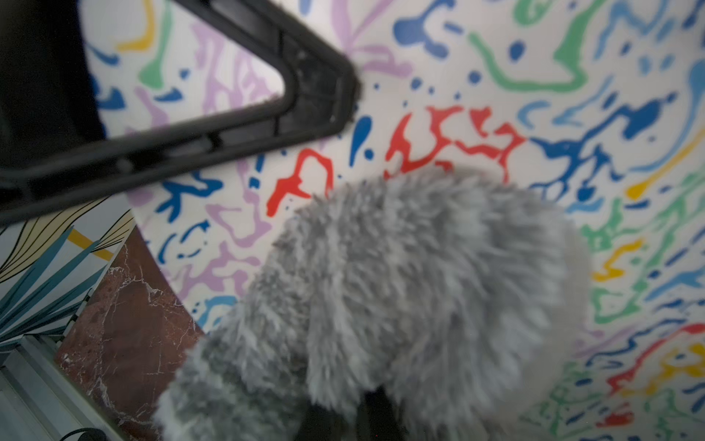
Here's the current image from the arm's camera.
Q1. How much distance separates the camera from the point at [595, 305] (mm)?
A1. 87 mm

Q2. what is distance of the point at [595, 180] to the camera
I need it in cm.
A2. 7.2 cm

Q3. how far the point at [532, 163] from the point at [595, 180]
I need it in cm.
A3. 2.0 cm

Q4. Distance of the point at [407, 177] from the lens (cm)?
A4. 7.4 cm

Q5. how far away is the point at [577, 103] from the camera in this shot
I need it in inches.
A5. 2.5 in

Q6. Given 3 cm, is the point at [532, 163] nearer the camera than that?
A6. no

